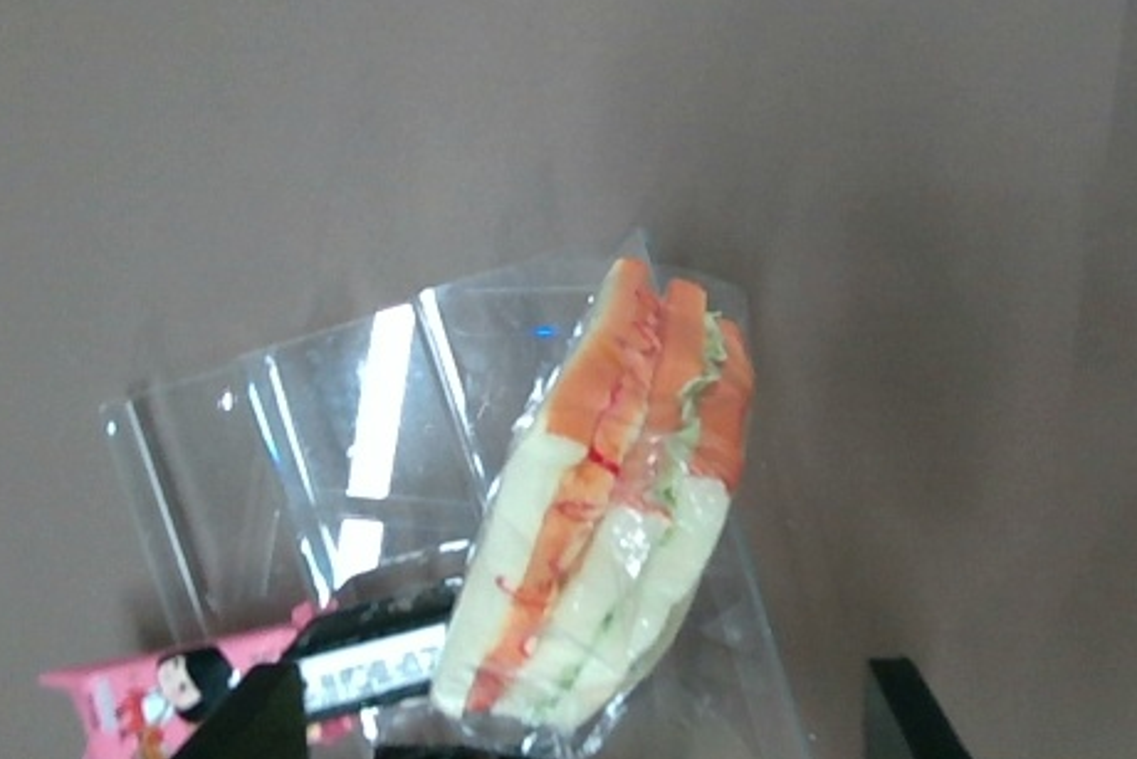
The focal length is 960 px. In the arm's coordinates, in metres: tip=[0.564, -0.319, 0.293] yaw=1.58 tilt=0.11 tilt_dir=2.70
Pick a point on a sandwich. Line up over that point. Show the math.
Sandwich: at (606, 503)
Where the gripper would land: (599, 565)
Offset right in the picture ~ 0.002 m
Offset up in the picture ~ 0.017 m
Picture right, in the arm's axes = (cos(yaw), sin(yaw)) = (cos(1.58), sin(1.58)) = (-0.009, 1.000)
Picture up, in the arm's axes = (-sin(yaw), cos(yaw)) = (-1.000, -0.009)
Move = offset right * picture right + offset up * picture up = 0.002 * (-0.009, 1.000) + 0.017 * (-1.000, -0.009) = (-0.017, 0.002) m
New position = tip + move = (0.564, -0.319) + (-0.017, 0.002) = (0.547, -0.317) m
Distance to move = sqrt((-0.017)**2 + 0.002**2) = 0.017 m
Lined up to begin with (within 0.02 m)? 0.017 < 0.02, so yes
